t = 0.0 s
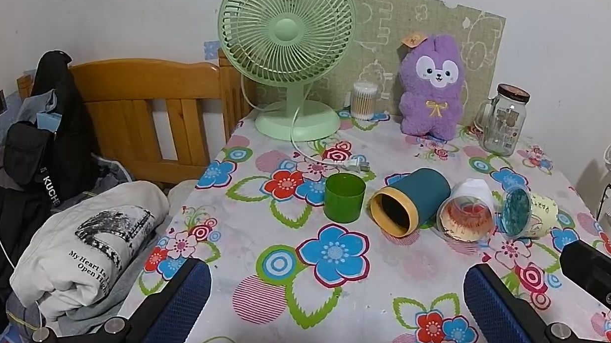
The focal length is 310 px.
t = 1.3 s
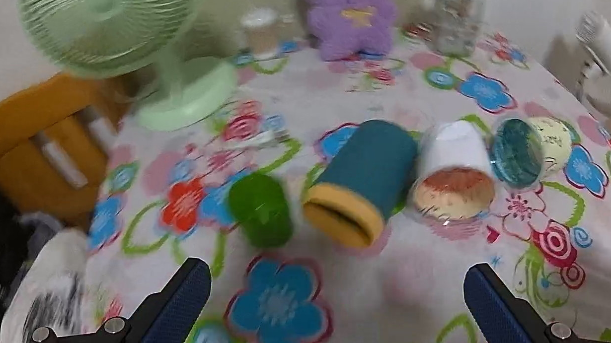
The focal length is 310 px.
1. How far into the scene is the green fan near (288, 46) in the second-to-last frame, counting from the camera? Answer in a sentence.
In camera coordinates, the green fan near (288, 46) in the second-to-last frame has a depth of 17.0 inches.
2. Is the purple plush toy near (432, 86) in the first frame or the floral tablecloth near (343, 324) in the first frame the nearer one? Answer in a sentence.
Depth-wise, of the purple plush toy near (432, 86) in the first frame and the floral tablecloth near (343, 324) in the first frame, the nearer is the floral tablecloth.
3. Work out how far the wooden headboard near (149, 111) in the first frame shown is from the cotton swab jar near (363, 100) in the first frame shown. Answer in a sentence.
Taking depth into account, the wooden headboard near (149, 111) in the first frame shown and the cotton swab jar near (363, 100) in the first frame shown are 22.7 inches apart.
